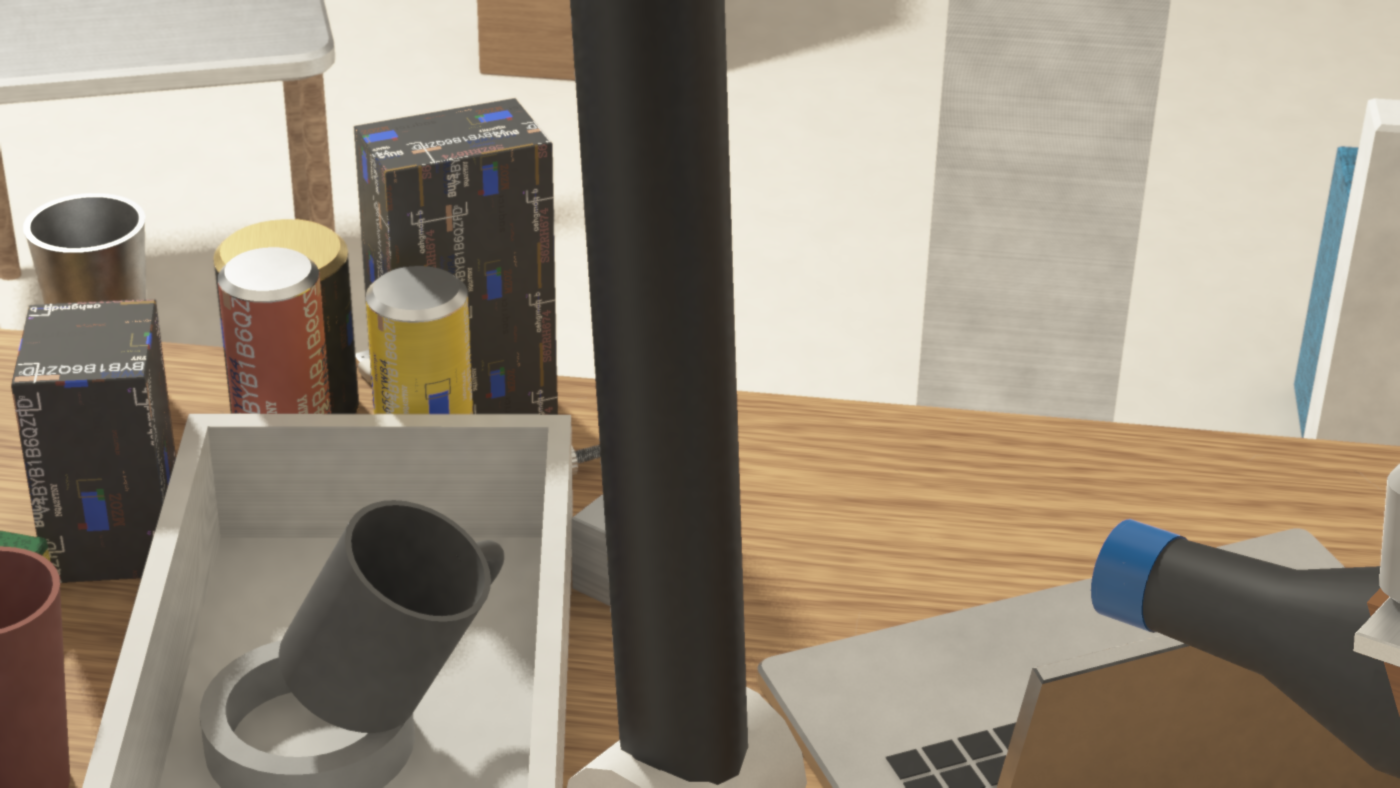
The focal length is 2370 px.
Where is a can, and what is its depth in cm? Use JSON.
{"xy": [274, 333], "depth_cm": 124.4}
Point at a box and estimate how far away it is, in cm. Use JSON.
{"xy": [94, 433], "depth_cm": 119.3}
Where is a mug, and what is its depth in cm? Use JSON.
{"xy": [375, 639], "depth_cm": 105.7}
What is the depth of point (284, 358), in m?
1.254
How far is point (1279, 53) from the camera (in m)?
3.678
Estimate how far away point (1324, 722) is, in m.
0.654
